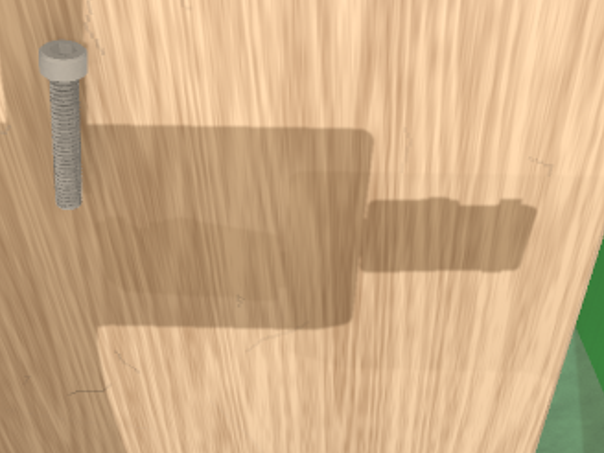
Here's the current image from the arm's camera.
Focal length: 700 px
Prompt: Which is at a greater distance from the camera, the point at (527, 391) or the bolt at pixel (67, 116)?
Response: The point at (527, 391).

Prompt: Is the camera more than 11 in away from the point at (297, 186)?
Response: Nope.

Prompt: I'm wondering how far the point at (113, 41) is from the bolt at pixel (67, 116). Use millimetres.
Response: Roughly 18 mm.

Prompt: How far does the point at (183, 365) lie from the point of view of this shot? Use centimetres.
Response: Roughly 20.2 cm.

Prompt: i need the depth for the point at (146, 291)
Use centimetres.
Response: Roughly 18.3 cm.

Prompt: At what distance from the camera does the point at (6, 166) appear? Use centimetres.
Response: Roughly 15.5 cm.

